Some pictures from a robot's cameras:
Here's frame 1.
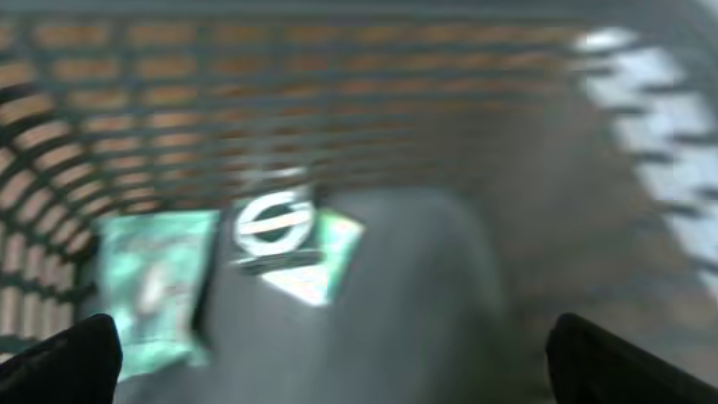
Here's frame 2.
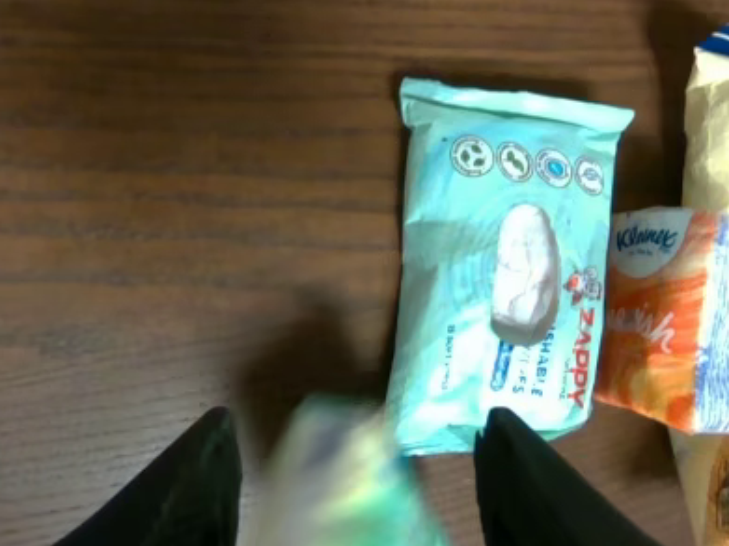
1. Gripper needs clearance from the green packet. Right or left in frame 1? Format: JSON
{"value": "right"}
